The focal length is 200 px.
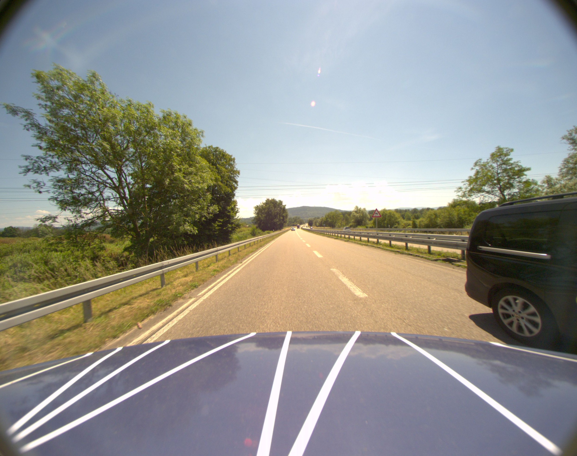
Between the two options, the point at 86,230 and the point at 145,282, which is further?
the point at 86,230

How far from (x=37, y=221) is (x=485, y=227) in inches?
579

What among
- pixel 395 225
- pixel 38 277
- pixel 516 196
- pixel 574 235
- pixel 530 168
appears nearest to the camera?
pixel 574 235

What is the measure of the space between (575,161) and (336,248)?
27537mm

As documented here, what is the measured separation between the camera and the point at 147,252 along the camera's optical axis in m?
13.3

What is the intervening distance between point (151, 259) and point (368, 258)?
45.8 feet

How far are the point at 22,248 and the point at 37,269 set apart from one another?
10.1 m

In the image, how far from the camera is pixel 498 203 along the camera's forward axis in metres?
28.7

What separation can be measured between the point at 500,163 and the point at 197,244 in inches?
1592

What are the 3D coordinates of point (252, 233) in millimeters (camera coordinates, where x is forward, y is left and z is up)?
(60906, 11151, -1026)

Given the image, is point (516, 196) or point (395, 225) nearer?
point (516, 196)

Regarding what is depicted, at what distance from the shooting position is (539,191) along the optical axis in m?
23.7

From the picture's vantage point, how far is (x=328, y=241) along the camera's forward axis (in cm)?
2296

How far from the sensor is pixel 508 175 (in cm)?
2756

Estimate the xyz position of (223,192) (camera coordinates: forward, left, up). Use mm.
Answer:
(18055, 5884, 3382)

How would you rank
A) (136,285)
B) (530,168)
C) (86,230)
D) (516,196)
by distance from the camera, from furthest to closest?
1. (516,196)
2. (530,168)
3. (86,230)
4. (136,285)

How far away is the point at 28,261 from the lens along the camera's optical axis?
14.9 meters

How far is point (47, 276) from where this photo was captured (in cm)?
1467

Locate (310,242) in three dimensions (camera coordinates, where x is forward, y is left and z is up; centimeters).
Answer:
(2143, -217, -132)

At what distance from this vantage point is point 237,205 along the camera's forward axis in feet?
74.2

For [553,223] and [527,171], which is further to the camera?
[527,171]

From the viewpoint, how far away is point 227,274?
757cm

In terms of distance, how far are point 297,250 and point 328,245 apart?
4252 millimetres
